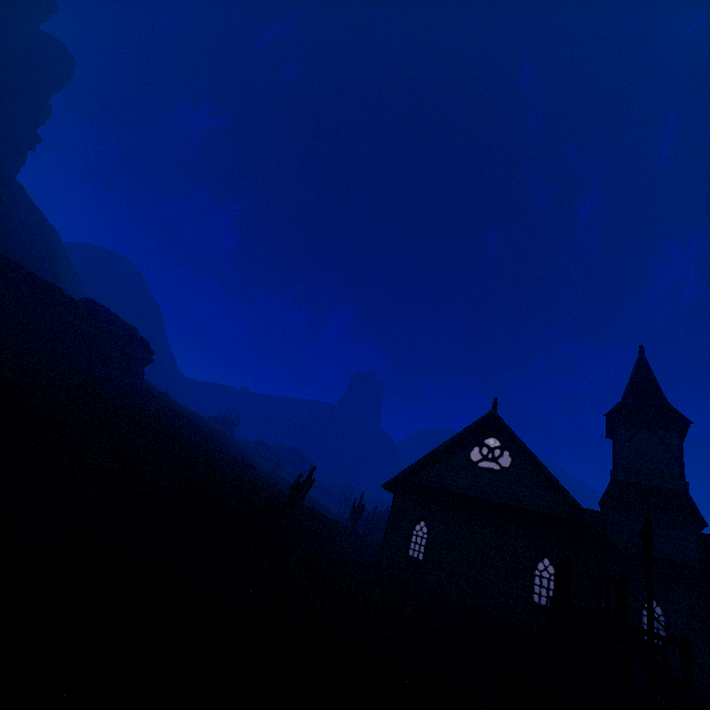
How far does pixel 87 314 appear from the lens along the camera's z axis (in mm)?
32719

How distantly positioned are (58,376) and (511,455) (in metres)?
25.3

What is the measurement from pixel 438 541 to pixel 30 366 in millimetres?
23936

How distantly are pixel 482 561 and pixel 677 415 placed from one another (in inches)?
597

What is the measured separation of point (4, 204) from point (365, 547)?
197 ft

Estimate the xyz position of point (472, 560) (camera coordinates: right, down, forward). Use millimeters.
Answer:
(5672, 9972, 17203)

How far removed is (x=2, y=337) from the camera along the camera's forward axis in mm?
21500

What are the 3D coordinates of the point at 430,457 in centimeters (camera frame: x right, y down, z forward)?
(435, 587, 2031)

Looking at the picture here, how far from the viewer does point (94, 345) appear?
31.6m

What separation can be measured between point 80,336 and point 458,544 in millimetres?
33724

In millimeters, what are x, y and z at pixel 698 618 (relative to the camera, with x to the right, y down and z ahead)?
(16049, 12316, 16594)

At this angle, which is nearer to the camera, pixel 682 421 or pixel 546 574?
pixel 682 421

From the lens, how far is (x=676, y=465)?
20156 millimetres

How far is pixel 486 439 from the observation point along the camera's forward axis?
19938 mm

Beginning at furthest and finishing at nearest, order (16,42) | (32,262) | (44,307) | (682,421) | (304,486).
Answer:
(16,42)
(32,262)
(44,307)
(682,421)
(304,486)

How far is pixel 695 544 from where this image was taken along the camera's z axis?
17.9 meters

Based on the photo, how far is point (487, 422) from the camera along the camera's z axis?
20.0 meters

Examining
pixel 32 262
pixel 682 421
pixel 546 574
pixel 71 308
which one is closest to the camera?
pixel 682 421

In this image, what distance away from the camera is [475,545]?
57.4 ft

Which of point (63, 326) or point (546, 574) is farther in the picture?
point (63, 326)

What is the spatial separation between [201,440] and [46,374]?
14.2 m

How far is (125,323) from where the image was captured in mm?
41188

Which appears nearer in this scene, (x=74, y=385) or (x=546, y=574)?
(x=74, y=385)
